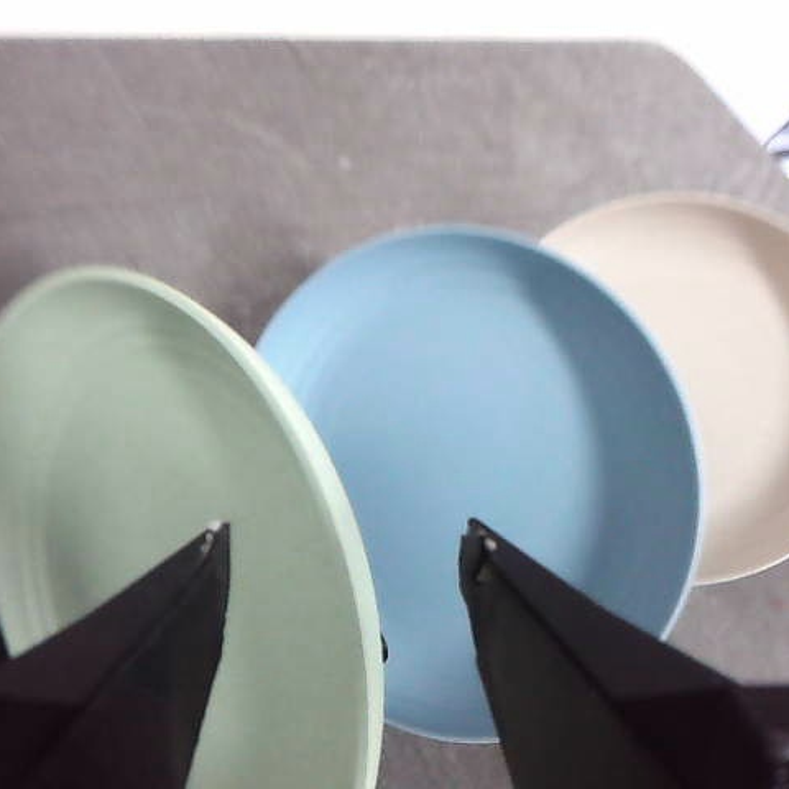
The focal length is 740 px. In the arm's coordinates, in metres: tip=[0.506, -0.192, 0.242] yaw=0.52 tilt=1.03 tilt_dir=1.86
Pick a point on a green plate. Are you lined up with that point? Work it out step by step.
Green plate: at (122, 423)
Spot straight below the gripper: (151, 770)
Offset right in the picture: about -0.041 m
Offset up in the picture: about 0.083 m
Picture right, in the arm's axes = (cos(yaw), sin(yaw)) = (cos(0.52), sin(0.52)) = (0.868, 0.497)
Picture up, in the arm's axes = (-sin(yaw), cos(yaw)) = (-0.497, 0.868)
Move = offset right * picture right + offset up * picture up = -0.041 * (0.868, 0.497) + 0.083 * (-0.497, 0.868) = (-0.077, 0.052) m
Target = tip + move = (0.506, -0.192) + (-0.077, 0.052) = (0.429, -0.140) m
Length of the move = sqrt((-0.077)^2 + 0.052^2) = 0.093 m
Lined up (within 0.02 m)? 0.093 >= 0.02, so no
